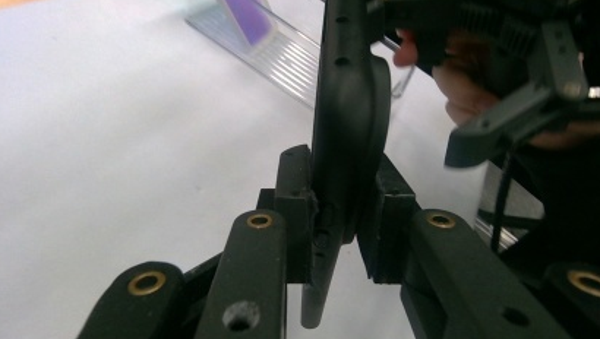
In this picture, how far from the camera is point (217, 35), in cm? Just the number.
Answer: 36.8
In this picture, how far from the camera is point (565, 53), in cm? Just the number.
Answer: 13.2
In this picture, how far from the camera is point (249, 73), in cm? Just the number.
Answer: 35.8
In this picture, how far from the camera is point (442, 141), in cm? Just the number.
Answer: 42.5
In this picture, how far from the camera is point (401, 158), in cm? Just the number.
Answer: 37.5
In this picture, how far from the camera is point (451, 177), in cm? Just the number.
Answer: 39.0
